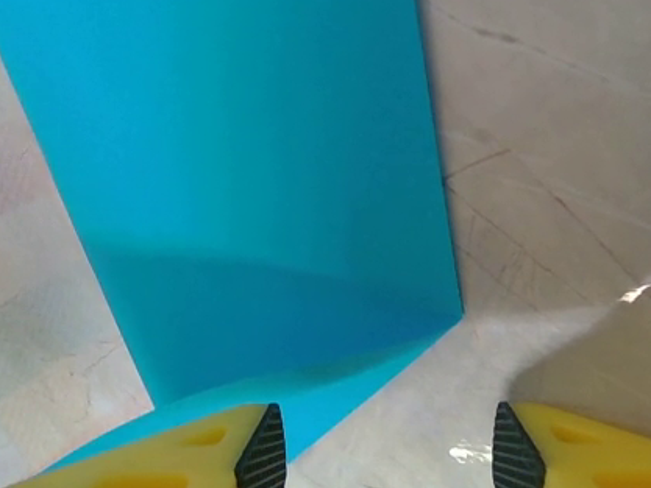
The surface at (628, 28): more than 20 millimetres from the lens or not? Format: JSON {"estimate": true}
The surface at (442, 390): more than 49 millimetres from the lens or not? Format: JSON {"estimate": true}
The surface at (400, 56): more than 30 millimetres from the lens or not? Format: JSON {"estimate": true}
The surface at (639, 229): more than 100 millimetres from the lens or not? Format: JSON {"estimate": false}
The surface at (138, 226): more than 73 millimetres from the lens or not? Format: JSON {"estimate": true}
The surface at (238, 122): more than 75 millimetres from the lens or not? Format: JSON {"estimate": true}
